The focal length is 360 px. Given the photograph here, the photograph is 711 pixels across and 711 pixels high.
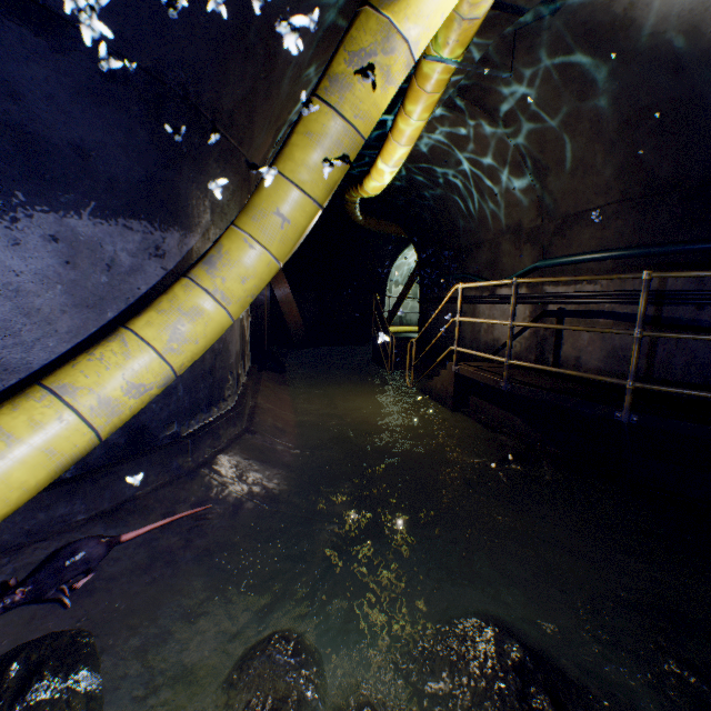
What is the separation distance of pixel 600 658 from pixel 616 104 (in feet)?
16.6

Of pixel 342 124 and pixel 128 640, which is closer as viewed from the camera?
pixel 128 640

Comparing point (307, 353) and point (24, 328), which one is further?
point (307, 353)

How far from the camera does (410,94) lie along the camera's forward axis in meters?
4.34

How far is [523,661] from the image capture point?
1575 mm

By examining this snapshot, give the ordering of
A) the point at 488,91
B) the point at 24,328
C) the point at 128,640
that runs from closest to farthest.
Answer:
the point at 128,640 → the point at 24,328 → the point at 488,91

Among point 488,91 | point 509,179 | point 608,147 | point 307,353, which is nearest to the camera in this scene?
point 608,147

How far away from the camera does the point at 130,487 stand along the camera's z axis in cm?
242

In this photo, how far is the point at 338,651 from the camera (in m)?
1.90

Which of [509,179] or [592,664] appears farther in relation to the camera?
[509,179]

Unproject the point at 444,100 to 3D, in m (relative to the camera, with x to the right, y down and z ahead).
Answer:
(1.25, -3.57, 4.98)

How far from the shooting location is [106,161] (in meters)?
2.14

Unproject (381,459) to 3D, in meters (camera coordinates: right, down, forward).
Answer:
(0.32, 1.26, 4.33)

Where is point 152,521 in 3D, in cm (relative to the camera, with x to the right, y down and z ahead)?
(-132, 108, 231)

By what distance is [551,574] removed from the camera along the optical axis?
8.29 ft

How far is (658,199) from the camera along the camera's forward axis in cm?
401

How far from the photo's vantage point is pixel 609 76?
3771mm

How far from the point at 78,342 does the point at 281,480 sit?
194 centimetres

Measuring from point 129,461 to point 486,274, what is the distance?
22.1 feet

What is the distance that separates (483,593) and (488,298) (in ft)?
18.7

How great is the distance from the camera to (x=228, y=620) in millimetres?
1895

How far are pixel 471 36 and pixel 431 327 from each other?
268 inches

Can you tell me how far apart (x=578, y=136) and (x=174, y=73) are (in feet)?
14.9
